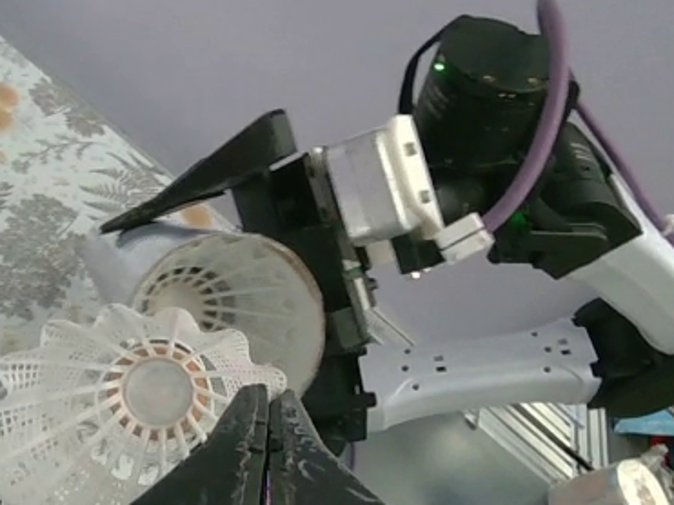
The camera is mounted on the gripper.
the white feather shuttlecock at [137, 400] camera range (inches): 6.3
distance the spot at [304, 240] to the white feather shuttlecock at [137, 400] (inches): 7.7
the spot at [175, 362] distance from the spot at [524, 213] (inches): 10.9
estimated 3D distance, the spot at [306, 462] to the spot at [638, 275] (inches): 17.1
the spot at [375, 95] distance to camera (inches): 31.0
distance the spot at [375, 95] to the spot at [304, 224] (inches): 17.7
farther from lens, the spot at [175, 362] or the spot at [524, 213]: spot at [524, 213]
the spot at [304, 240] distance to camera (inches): 13.8
